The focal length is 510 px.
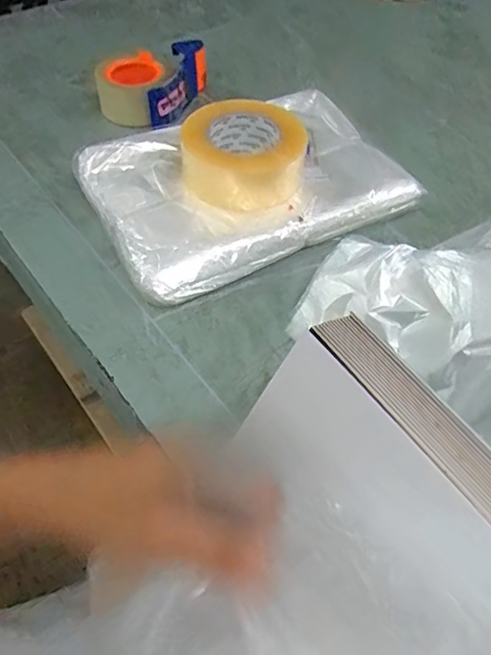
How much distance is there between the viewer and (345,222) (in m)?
0.56

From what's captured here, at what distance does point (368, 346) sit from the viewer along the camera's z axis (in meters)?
0.26

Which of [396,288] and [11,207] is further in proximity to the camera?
[11,207]

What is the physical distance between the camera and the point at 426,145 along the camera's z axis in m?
0.71

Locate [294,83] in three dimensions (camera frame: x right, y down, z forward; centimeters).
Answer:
(7.6, -38.1, 79.0)

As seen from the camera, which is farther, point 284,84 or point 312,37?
point 312,37

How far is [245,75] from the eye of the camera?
78.2cm

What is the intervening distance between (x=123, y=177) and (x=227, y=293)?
185mm

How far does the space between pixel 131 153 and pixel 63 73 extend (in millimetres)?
339

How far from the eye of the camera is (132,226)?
1.746 ft

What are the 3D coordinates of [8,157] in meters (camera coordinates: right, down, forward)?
(-0.297, -0.212, 0.634)

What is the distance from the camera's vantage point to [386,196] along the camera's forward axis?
0.57 meters

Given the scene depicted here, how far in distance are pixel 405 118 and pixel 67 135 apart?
483 millimetres

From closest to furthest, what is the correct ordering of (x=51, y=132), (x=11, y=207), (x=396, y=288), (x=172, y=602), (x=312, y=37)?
(x=172, y=602), (x=396, y=288), (x=11, y=207), (x=51, y=132), (x=312, y=37)

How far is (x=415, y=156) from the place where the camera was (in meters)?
0.69

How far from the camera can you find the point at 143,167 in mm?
576

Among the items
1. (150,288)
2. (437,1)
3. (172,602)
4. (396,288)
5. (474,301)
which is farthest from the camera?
(437,1)

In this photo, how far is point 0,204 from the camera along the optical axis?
0.60 meters

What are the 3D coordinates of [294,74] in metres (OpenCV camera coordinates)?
(0.079, -0.404, 0.807)

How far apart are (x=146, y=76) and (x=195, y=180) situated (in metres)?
0.26

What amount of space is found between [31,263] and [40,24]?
0.66 metres

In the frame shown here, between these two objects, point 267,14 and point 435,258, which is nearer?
point 435,258

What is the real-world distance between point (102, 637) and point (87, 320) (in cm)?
26.3
